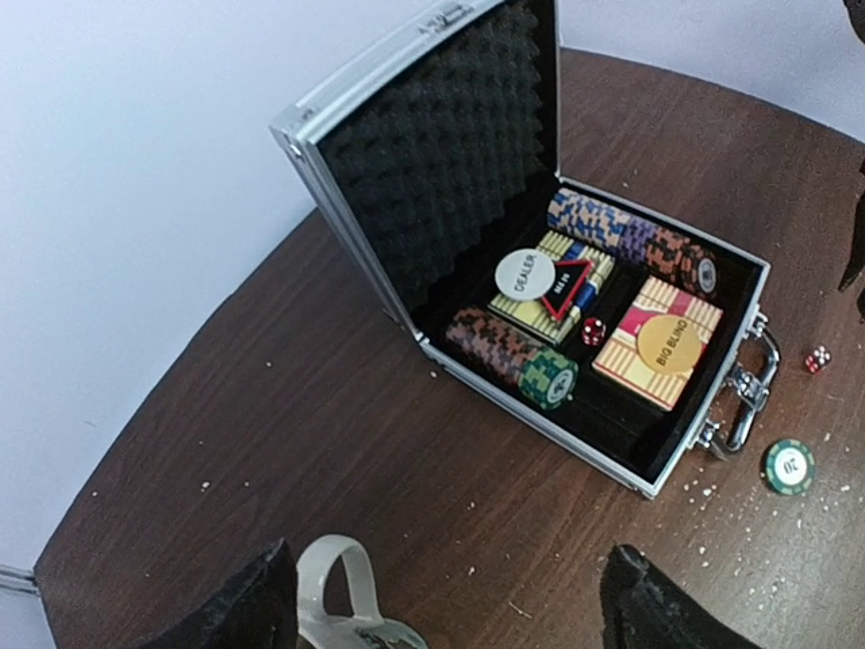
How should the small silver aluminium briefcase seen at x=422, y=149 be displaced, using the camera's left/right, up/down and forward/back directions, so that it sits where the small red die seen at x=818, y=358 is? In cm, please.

29.3 cm to the right, 12.7 cm down, 0.8 cm forward

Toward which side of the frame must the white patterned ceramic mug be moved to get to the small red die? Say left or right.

Right

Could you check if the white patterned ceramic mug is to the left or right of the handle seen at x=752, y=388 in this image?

Left

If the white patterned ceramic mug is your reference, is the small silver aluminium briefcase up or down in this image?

Up

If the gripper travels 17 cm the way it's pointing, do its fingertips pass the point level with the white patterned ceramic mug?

Yes

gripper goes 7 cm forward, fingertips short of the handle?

Yes

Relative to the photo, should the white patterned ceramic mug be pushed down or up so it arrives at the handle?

Up

